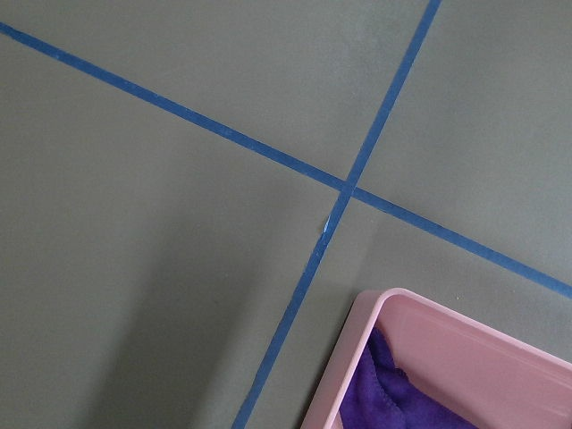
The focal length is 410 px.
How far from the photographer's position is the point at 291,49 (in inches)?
14.91

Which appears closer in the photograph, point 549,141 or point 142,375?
point 142,375

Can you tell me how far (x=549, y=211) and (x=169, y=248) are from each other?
0.34 meters

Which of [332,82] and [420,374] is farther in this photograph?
[332,82]

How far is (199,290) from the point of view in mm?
359

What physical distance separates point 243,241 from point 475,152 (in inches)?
8.83

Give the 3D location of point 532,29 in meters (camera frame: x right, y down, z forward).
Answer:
(0.229, -0.172, 0.385)

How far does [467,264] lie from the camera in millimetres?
365

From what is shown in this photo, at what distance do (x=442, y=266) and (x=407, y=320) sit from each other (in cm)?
5.7

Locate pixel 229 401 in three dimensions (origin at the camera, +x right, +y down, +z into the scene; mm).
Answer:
(-49, 160, 351)

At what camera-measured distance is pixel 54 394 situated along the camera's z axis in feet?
1.14

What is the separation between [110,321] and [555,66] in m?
0.46

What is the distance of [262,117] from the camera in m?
0.37

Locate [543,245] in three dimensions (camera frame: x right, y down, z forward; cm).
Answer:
(22.9, 2.9, 36.8)

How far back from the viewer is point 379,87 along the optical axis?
0.38m

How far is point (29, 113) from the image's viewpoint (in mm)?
369

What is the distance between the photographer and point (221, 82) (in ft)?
1.23

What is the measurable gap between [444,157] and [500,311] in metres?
0.14

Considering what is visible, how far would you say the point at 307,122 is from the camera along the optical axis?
373 millimetres

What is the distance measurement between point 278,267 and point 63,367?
0.20 meters

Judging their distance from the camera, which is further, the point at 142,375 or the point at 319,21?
the point at 319,21
